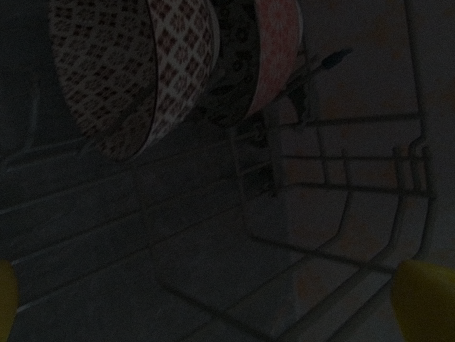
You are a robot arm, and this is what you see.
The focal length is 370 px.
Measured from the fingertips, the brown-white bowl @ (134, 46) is 174 mm away.
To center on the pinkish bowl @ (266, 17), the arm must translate right.
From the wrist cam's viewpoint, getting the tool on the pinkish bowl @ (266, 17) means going up.
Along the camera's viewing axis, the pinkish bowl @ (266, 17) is 184 mm out.
